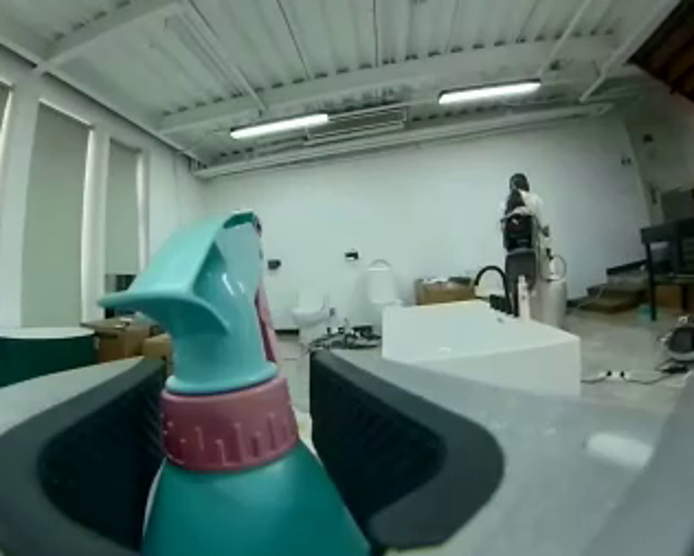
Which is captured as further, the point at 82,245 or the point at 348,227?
the point at 348,227

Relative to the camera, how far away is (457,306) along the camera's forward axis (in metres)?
2.54

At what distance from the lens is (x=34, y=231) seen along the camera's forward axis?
193.8 centimetres

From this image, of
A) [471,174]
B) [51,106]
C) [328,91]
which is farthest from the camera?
[471,174]

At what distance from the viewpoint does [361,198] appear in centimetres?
463.6

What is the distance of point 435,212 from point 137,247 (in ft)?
12.96

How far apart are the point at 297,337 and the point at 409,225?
7.043 ft

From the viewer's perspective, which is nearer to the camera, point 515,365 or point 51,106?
point 515,365

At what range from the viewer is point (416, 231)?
4.67 metres

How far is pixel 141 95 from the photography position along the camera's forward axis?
107.38 inches

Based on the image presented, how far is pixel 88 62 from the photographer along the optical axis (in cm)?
195.5

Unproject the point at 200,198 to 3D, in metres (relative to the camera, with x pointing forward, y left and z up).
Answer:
(4.498, 2.144, 1.139)

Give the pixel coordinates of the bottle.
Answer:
[247,543]

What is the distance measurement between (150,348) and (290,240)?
9.125 ft

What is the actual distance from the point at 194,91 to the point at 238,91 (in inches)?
19.71

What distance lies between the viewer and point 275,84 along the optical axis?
10.341 feet

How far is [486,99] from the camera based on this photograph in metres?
4.17

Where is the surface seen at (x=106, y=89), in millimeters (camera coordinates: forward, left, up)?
(2312, 2309, 1821)
